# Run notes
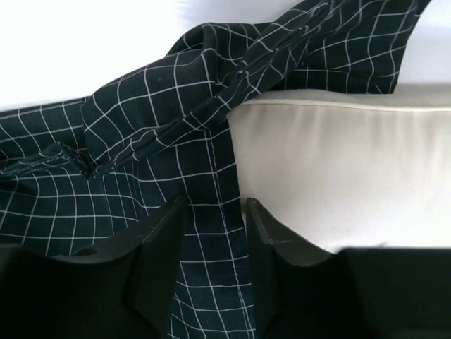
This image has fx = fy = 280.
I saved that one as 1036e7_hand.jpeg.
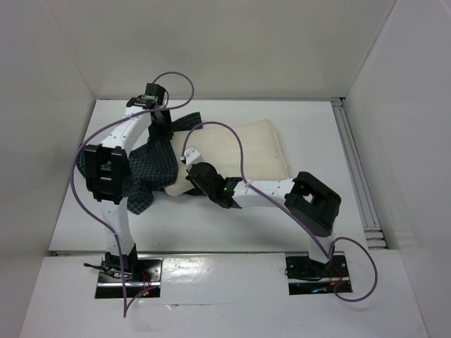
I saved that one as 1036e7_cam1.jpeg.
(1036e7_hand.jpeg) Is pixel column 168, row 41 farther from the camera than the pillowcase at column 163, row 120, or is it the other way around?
Farther: pixel column 168, row 41
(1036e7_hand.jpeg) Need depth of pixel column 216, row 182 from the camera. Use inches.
Pixel column 216, row 182 sits about 6.2 in away.
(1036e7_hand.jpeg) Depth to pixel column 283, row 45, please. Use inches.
Estimated at 6.2 in.
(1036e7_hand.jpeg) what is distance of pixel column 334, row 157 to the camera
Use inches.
Looks like 6.7 in.
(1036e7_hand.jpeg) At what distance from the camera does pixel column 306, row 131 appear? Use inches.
The depth is 6.7 in.
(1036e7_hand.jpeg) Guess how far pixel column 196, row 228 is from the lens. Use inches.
Depth: 6.3 in.
